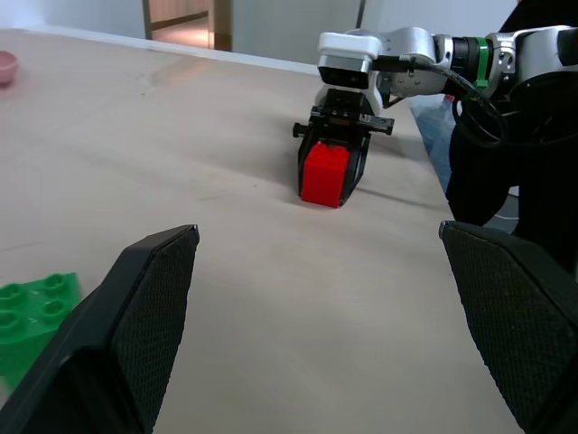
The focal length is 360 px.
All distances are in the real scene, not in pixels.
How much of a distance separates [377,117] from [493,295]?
264 mm

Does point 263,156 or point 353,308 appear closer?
point 353,308

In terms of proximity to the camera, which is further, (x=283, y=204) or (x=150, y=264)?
(x=283, y=204)

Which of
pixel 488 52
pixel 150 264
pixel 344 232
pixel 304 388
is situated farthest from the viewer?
pixel 488 52

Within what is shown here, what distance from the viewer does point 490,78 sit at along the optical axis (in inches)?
14.14

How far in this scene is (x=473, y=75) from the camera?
0.362 metres

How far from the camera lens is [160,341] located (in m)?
0.072

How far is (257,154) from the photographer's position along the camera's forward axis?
359 millimetres

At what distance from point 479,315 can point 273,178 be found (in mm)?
255

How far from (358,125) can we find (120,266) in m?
0.277

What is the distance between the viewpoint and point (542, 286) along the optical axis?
0.064 m

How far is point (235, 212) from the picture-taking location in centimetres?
27.5

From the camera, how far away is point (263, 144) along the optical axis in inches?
14.96

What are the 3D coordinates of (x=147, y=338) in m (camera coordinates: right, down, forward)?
(-0.027, 0.023, 0.067)

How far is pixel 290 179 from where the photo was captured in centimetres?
32.5

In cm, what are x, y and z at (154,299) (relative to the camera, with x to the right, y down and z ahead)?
(-2.7, 1.6, 7.1)

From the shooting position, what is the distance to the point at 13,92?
0.434 m

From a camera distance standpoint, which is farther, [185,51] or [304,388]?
[185,51]

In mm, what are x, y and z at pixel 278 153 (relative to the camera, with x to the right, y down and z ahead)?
(-11, -66, 366)

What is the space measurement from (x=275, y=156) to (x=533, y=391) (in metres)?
0.315

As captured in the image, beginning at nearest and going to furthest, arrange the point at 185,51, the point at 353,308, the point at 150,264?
the point at 150,264 < the point at 353,308 < the point at 185,51

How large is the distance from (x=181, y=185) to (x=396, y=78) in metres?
0.238

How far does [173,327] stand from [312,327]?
12.3 centimetres
